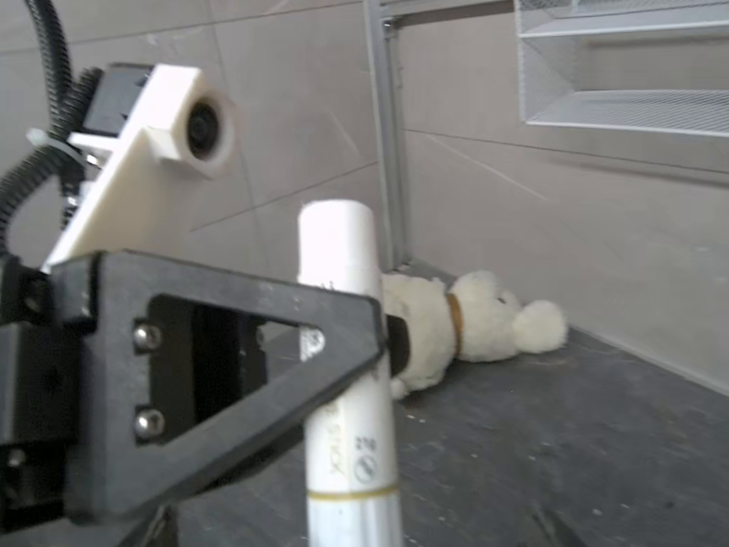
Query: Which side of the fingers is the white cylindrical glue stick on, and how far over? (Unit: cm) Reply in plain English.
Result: It's 0.2 centimetres to the right.
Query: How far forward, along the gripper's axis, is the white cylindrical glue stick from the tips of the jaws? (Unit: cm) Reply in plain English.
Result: Approx. 1.1 centimetres.
